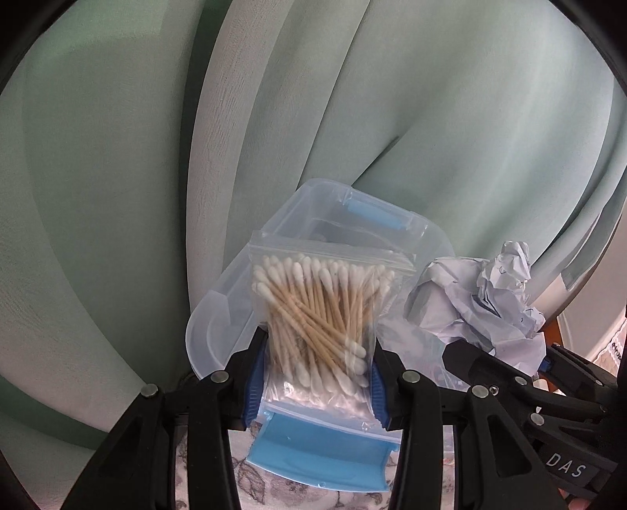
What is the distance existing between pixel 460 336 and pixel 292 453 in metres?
0.118

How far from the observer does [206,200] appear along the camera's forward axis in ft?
0.565

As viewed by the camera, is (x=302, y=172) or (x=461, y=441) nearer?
(x=461, y=441)

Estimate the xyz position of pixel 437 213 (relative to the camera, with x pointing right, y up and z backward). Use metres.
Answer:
(0.202, 0.090, -0.342)

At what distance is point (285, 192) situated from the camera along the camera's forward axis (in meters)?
0.295

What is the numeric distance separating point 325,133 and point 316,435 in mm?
317

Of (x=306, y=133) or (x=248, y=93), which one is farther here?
(x=306, y=133)

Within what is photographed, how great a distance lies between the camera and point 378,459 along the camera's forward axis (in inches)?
4.39

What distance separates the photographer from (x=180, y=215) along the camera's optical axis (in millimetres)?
222

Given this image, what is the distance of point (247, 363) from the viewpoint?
8.3 cm

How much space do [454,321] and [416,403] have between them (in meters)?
0.071

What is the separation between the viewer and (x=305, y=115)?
22.0 cm

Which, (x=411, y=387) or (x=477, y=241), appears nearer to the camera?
(x=411, y=387)

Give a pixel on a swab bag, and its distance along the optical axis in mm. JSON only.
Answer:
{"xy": [321, 314], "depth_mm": 104}

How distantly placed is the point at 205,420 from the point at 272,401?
0.142 ft

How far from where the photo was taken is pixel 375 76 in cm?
22.0

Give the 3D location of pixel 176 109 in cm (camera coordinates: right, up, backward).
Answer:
(-11.2, 13.2, -14.1)

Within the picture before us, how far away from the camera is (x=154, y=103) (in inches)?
4.75
